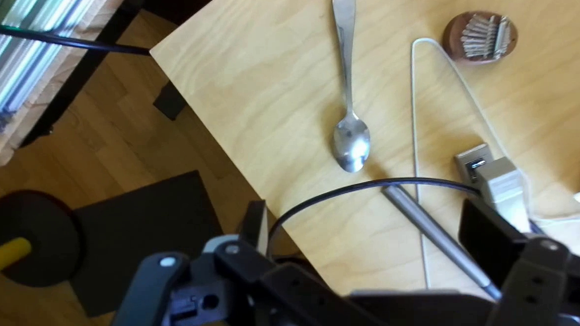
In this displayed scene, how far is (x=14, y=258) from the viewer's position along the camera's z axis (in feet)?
3.913

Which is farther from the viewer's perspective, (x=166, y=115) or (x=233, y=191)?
(x=233, y=191)

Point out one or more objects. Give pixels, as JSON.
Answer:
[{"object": "cable", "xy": [354, 187]}, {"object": "white cord", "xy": [414, 116]}]

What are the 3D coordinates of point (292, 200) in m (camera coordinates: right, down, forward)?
(0.003, 0.045, 0.429)

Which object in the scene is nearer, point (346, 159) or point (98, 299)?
point (346, 159)

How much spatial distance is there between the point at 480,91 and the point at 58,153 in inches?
51.53

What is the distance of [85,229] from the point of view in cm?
128.0

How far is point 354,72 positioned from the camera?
1.290ft

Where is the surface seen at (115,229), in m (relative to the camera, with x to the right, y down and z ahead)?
(-0.607, 0.232, 1.272)

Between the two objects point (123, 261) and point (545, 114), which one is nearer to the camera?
point (545, 114)

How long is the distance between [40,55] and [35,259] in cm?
118.4

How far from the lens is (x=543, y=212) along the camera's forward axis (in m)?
0.417

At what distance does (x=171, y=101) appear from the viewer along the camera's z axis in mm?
1075

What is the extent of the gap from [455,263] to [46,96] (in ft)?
1.720

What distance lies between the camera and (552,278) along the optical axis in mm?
91

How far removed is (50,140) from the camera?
1236 mm

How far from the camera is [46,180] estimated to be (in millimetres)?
1269

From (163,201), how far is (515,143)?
3.586 feet
